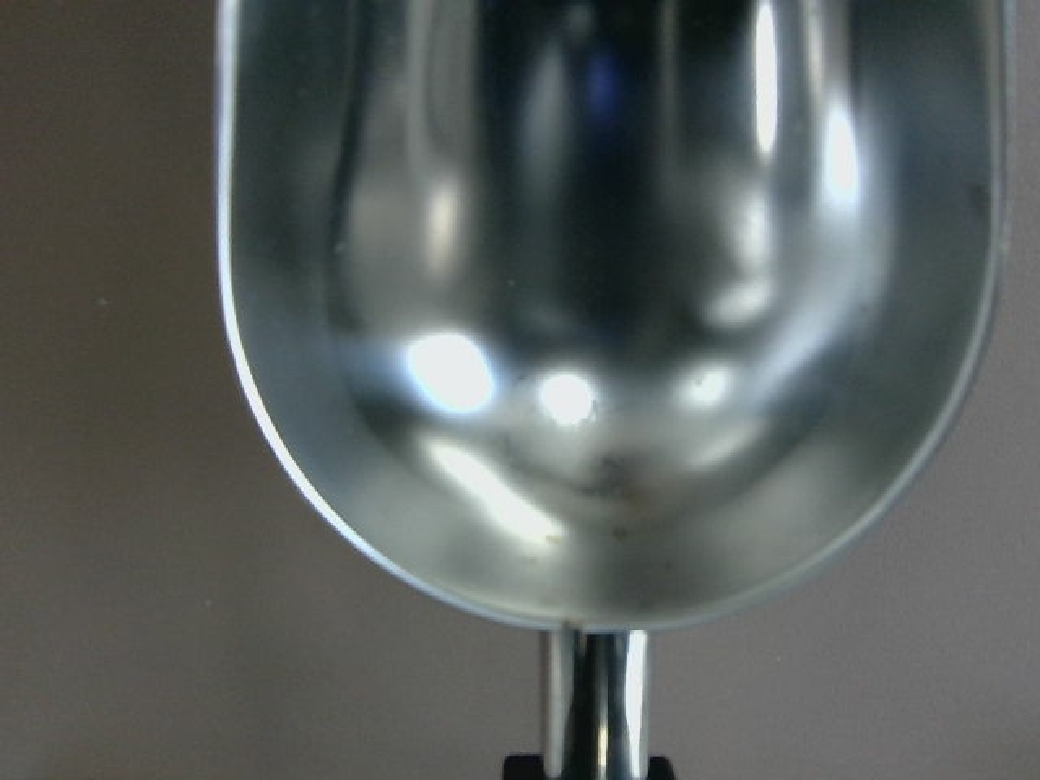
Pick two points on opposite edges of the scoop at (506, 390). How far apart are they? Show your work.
True span: about 12.0 cm
Edges: (246, 390), (964, 390)
Span in pixels = 964 - 246 = 718 px
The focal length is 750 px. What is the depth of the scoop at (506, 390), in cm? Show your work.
Depth = focal length * true span / span in pixels = 750 * 12.0 / 718 = 12.5 cm
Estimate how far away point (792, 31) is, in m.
0.13
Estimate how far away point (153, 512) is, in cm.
18.6
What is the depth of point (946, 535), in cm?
19.0
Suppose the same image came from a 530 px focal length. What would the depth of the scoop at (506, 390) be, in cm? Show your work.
Depth = focal length * true span / span in pixels = 530 * 12.0 / 718 = 8.9 cm
